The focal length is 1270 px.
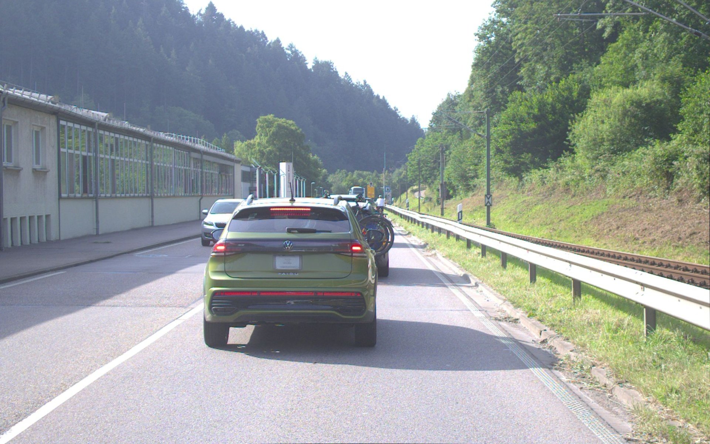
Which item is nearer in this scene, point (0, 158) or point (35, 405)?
point (35, 405)

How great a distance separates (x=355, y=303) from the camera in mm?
11517

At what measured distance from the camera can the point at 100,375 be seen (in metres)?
10.9

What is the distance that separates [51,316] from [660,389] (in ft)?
30.3

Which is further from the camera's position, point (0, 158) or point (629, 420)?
point (0, 158)

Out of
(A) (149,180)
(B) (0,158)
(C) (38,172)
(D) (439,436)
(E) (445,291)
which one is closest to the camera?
(D) (439,436)

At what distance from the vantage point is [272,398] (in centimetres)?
966

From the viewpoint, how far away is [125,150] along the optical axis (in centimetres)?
4855

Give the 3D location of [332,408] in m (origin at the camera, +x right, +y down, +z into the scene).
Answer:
(-0.15, 1.39, 9.30)

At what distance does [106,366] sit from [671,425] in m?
5.32

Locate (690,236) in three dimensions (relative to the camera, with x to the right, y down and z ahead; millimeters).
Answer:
(12120, 683, 45488)

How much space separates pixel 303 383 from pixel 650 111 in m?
65.8

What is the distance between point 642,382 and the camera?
9.81 m

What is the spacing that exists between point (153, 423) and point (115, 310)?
8.82 metres

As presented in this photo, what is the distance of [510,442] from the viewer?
7.98 m

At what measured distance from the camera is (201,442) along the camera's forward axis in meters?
7.98

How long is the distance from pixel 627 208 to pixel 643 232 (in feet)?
30.2

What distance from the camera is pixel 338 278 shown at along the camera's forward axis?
11519 mm

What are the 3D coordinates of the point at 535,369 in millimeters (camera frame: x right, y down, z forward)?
(1653, 1367, 11456)

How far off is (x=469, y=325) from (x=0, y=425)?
820 centimetres

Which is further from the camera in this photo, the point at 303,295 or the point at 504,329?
the point at 504,329

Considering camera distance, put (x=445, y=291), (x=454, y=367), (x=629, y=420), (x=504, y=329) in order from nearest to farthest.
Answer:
(x=629, y=420), (x=454, y=367), (x=504, y=329), (x=445, y=291)

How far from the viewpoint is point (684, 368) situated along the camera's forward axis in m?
10.3
